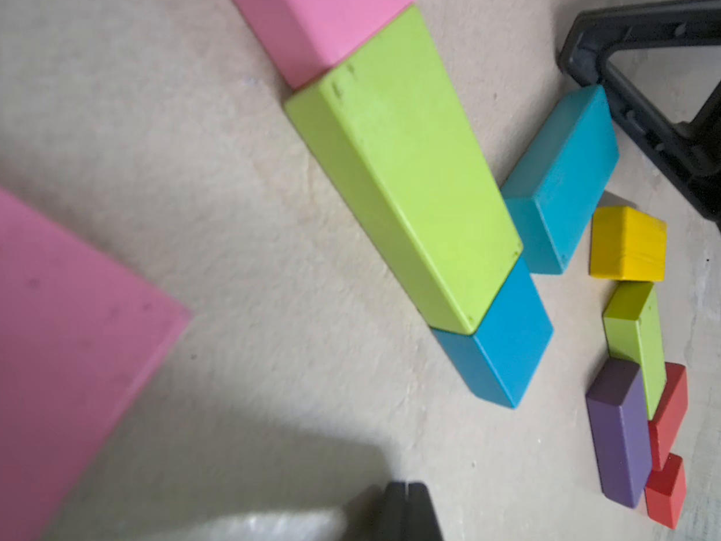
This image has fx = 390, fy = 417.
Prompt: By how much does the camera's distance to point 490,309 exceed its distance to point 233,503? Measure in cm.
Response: 2.2cm.

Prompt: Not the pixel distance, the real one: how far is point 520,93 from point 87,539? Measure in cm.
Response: 13.7cm.

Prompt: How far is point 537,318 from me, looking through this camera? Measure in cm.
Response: 10.3cm.

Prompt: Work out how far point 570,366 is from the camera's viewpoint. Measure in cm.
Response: 14.7cm.

